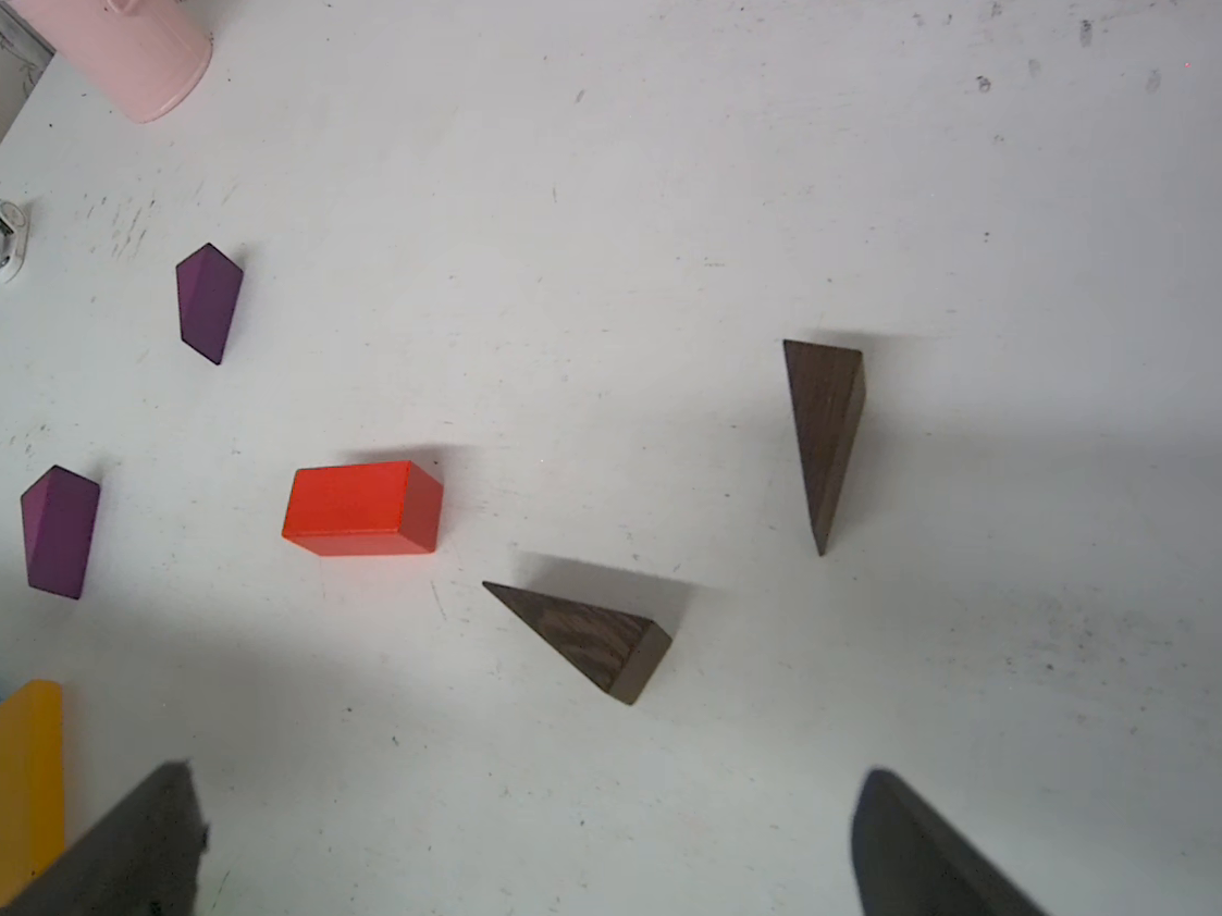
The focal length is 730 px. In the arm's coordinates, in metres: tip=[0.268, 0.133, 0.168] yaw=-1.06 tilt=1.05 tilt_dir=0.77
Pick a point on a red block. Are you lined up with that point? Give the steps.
Red block: at (358, 509)
Spot straight below the gripper: (726, 842)
Error right in the image: about -0.127 m
Error up in the image: about 0.109 m
Image right, in the arm's axes = (cos(yaw), sin(yaw)) = (cos(-1.06), sin(-1.06)) = (0.489, -0.872)
Image up, in the arm's axes = (-sin(yaw), cos(yaw)) = (0.872, 0.489)
Move = error right * image right + error up * image up = -0.127 * (0.489, -0.872) + 0.109 * (0.872, 0.489) = (0.033, 0.164) m
Target = tip + move = (0.268, 0.133) + (0.033, 0.164) = (0.301, 0.297) m
Distance to move = sqrt(0.033^2 + 0.164^2) = 0.167 m
Lined up (within 0.02 m)? 0.167 >= 0.02, so no
